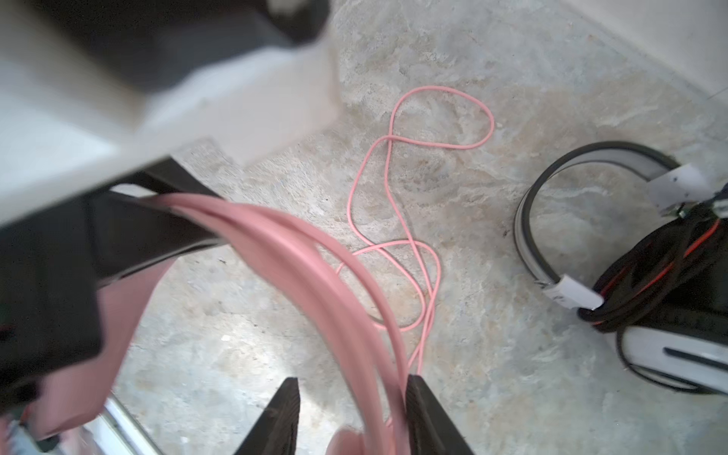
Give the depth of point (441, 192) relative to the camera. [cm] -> 32.2 cm.
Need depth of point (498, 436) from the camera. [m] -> That's 0.268 m.
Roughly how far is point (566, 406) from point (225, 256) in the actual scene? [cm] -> Roughly 41.5 cm in a straight line.
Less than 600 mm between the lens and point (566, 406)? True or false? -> True
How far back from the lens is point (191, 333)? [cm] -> 28.8 cm or so.
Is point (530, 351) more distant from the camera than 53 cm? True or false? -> False
